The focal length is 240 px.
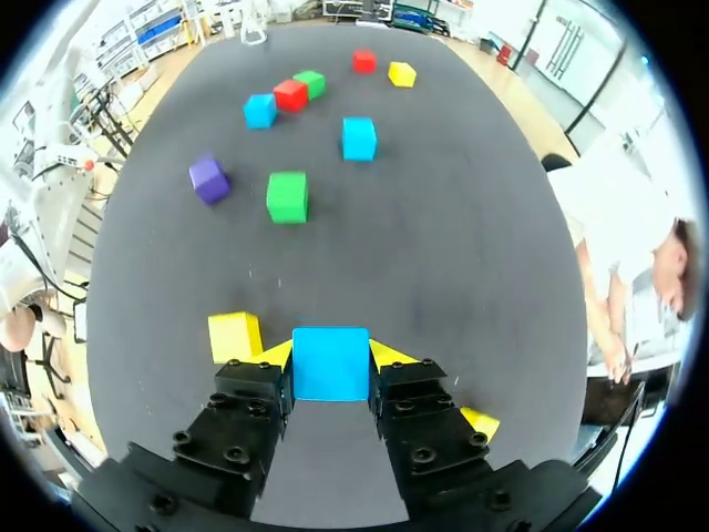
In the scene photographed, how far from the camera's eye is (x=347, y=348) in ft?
0.271

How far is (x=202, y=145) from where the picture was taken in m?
0.230

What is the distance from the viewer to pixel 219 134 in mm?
236

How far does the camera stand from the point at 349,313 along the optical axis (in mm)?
180

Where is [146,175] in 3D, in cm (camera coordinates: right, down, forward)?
(-25.2, -10.7, 21.6)

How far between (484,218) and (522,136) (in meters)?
0.252

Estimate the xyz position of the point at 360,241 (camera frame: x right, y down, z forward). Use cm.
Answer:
(1.8, -1.4, 19.9)

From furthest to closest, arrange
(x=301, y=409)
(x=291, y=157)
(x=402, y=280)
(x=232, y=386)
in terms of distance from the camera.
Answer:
1. (x=291, y=157)
2. (x=402, y=280)
3. (x=301, y=409)
4. (x=232, y=386)

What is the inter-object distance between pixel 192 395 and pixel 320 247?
0.177 metres

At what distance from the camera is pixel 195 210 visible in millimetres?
201

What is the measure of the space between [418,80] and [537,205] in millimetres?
278

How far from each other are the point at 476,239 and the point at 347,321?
0.497 feet

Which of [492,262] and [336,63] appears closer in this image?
[492,262]

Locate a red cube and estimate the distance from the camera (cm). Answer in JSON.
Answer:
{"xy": [291, 95], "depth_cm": 22.6}

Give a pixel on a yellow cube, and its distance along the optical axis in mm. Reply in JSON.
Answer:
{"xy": [235, 335], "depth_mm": 141}

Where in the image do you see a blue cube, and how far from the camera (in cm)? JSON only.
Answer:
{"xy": [329, 368], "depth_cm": 8.0}

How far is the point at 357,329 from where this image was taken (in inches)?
3.38

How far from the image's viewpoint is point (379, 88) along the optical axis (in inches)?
10.96

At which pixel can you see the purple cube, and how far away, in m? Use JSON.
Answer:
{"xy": [207, 176], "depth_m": 0.179}

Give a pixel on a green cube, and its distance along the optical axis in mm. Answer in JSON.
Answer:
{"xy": [287, 194], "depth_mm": 176}

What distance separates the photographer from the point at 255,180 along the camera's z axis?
0.214 m

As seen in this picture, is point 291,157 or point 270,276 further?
point 291,157
